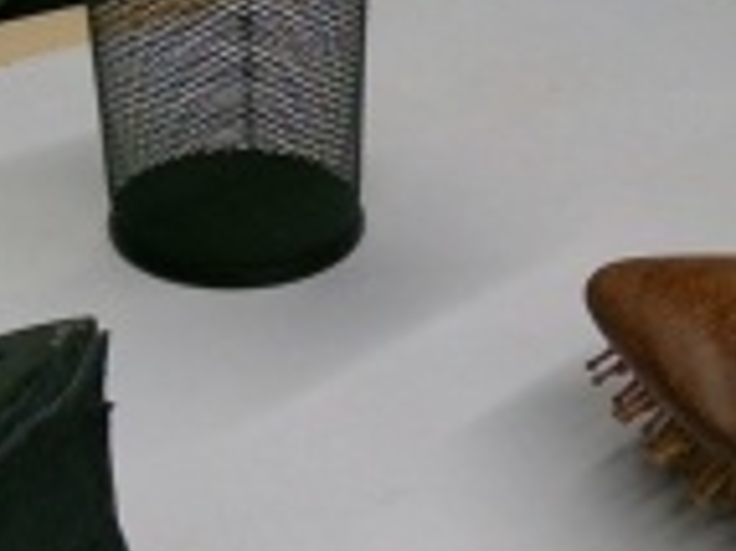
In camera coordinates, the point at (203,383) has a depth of 30.7 centimetres.
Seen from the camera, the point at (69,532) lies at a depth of 9.3 centimetres.
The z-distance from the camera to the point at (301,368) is 31.4 centimetres.
